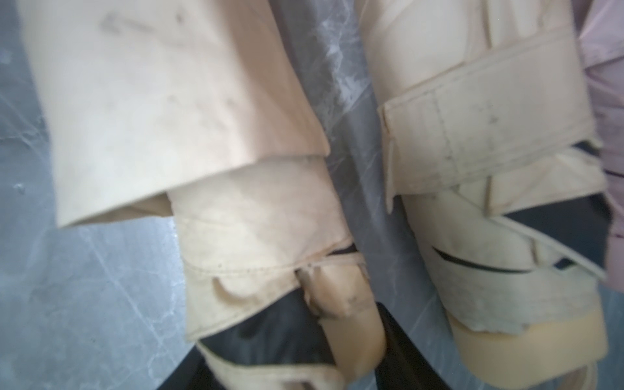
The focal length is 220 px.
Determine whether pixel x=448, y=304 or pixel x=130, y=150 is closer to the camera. pixel x=130, y=150
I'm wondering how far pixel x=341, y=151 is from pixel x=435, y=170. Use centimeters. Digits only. 4.2
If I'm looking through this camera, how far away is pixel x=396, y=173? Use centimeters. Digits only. 7.9
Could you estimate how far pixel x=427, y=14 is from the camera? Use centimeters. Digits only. 6.4
